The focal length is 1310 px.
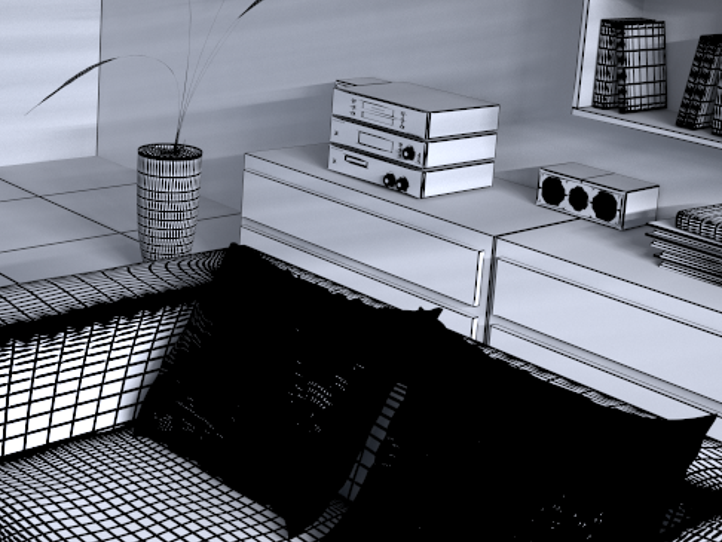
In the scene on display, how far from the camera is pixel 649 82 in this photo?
147 inches

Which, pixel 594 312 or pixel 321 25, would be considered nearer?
pixel 594 312

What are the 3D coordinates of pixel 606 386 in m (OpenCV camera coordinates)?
(0.64, 0.30, 3.43)

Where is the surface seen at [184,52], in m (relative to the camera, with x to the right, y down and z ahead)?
(-0.75, -0.93, 5.54)

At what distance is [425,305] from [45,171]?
256 cm

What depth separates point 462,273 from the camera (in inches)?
147

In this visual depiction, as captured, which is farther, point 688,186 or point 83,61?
point 83,61

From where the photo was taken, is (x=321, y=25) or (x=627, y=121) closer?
(x=627, y=121)

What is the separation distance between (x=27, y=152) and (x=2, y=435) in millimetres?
3591

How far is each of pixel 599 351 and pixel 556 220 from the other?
1.88 ft

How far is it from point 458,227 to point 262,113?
168 cm

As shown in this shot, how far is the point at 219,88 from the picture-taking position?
540 centimetres

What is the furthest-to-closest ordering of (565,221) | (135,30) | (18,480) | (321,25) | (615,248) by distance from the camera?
(135,30), (321,25), (565,221), (615,248), (18,480)

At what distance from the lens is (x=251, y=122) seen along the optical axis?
5.27 metres

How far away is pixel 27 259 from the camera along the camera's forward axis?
4.63 m

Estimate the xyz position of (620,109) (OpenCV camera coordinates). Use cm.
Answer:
(74, -46, 367)

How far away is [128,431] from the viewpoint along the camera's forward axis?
269 centimetres

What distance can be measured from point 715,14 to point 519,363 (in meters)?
1.62

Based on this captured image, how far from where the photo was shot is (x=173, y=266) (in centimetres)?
287

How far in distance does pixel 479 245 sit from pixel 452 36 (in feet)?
3.28

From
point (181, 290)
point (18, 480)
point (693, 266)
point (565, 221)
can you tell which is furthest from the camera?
point (565, 221)

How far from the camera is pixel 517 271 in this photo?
3.59 meters

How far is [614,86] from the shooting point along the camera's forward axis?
3718 mm
